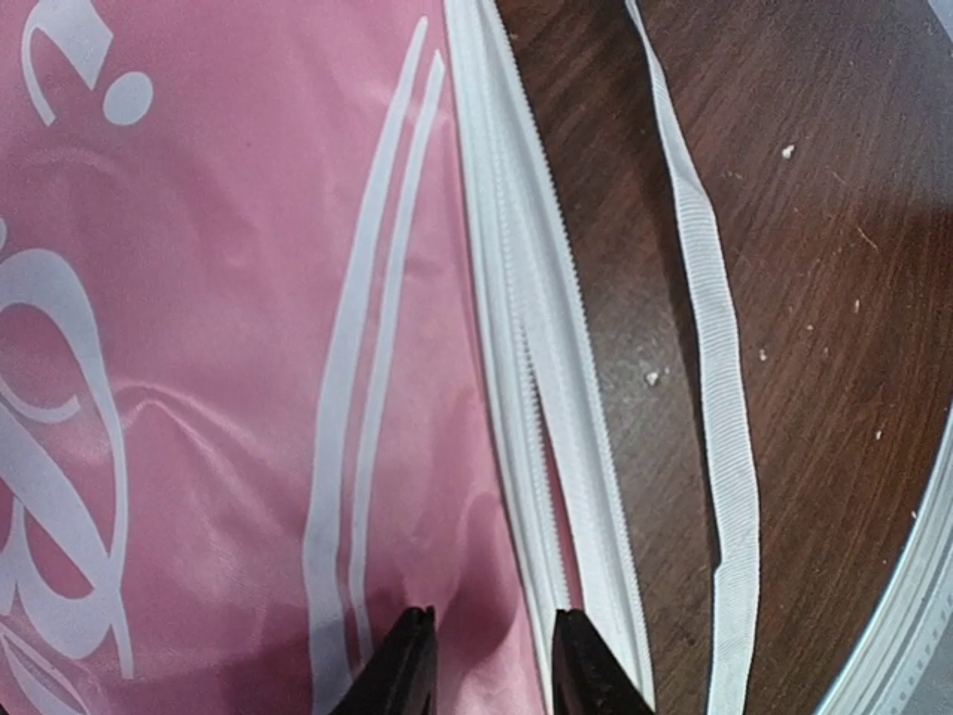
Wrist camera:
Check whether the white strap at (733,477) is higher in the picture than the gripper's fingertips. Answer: Yes
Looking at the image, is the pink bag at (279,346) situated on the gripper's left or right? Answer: Left
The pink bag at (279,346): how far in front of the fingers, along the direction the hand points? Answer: About 1.6 cm
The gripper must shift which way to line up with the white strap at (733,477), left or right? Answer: Right
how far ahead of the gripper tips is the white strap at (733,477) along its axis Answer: About 4.7 cm
